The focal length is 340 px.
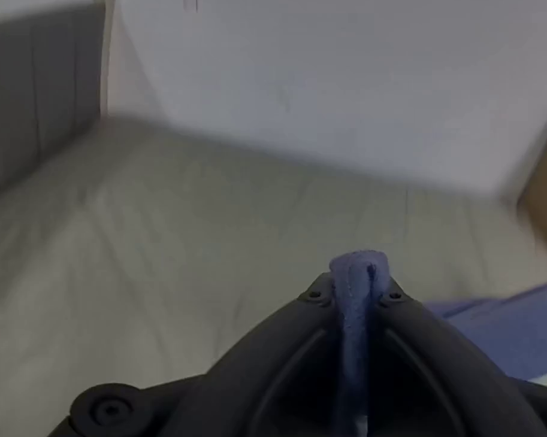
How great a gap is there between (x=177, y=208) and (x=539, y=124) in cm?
112.2

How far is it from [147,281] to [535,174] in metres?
1.213

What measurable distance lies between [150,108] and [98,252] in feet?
1.992

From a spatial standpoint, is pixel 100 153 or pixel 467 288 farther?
pixel 100 153

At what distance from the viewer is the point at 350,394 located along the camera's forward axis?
9.9 cm

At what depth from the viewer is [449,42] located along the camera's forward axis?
2.490ft

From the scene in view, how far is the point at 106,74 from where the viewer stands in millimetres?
971

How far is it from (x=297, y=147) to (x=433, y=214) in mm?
454

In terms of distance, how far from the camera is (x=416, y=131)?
939 mm

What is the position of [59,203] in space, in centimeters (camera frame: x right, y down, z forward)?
(-45.8, -0.2, 65.5)

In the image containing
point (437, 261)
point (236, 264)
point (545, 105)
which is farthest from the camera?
point (545, 105)

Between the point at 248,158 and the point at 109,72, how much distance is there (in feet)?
1.821

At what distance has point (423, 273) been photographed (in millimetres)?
690

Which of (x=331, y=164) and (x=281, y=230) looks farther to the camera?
(x=331, y=164)

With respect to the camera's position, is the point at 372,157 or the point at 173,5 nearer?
the point at 173,5

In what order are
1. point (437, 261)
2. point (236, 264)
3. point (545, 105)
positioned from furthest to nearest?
point (545, 105), point (437, 261), point (236, 264)

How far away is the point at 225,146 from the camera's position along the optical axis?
3.232ft

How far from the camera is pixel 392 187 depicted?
96.8cm

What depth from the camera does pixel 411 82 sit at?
85.2cm

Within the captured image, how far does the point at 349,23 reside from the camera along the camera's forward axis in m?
0.783

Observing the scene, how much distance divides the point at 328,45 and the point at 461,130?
49.4cm

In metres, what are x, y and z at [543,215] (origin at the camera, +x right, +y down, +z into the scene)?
(0.872, 0.043, 0.887)

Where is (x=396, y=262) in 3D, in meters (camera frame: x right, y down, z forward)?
(0.258, 0.103, 0.705)
